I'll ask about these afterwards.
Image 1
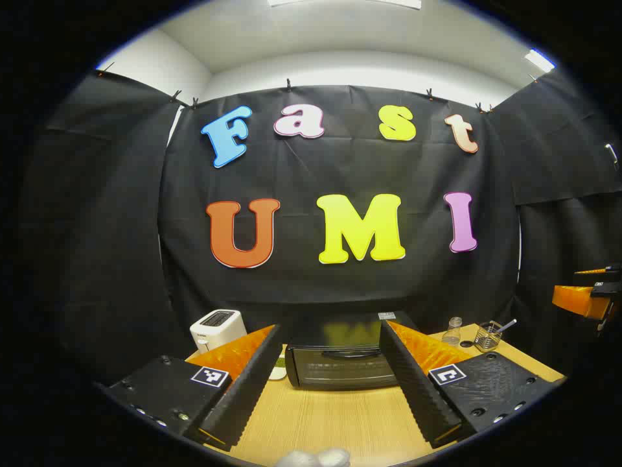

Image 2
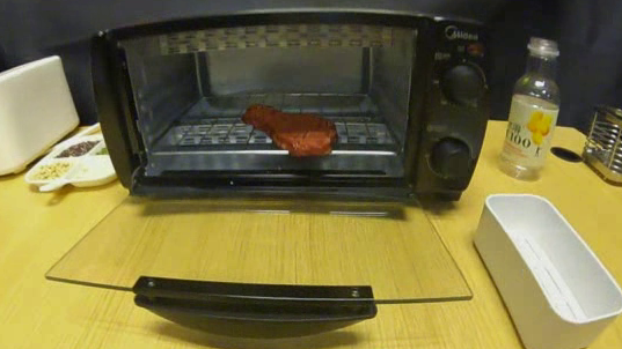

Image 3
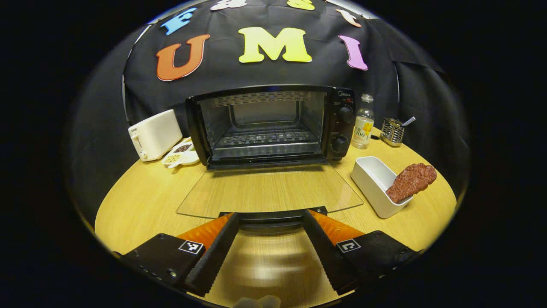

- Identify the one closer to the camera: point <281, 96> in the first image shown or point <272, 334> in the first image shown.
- Point <272, 334> in the first image shown
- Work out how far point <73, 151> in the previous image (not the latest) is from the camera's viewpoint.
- 0.427 metres
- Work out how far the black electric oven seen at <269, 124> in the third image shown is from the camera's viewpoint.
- 0.440 metres
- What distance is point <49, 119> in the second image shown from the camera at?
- 0.464 metres
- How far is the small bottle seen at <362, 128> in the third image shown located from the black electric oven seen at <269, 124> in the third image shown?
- 0.290 metres
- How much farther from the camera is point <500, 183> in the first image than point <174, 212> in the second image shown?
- 0.336 metres
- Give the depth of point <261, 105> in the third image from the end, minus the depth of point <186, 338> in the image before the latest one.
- 0.595 metres
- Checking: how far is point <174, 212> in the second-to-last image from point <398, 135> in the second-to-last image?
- 0.223 metres
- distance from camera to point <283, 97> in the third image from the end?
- 0.789 metres
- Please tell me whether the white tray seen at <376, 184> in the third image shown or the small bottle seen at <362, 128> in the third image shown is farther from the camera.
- The small bottle
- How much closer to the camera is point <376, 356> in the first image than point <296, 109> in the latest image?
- 0.085 metres
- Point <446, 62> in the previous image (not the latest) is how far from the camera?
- 0.258 metres
